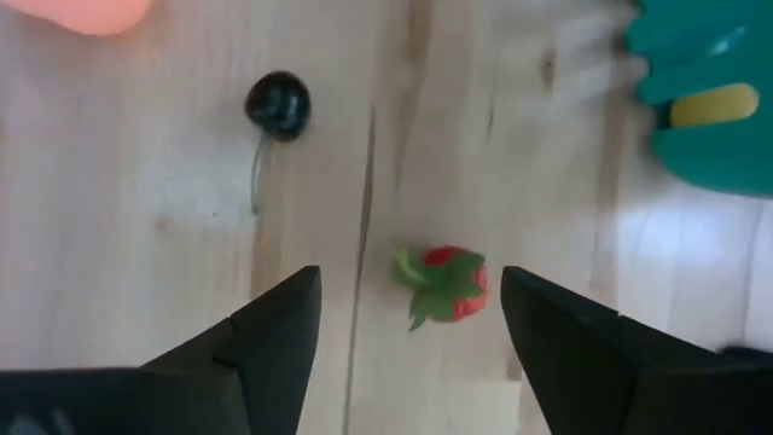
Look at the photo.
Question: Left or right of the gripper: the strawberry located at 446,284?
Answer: Right.

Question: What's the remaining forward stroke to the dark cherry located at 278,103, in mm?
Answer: Around 51 mm.

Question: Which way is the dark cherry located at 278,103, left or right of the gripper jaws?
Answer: Left.

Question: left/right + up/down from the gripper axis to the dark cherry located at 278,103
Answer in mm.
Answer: Left 49 mm and up 44 mm.

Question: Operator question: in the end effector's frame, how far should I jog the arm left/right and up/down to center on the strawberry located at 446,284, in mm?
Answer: Right 13 mm and down 22 mm.

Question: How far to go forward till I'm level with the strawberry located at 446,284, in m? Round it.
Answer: Around 0.04 m.

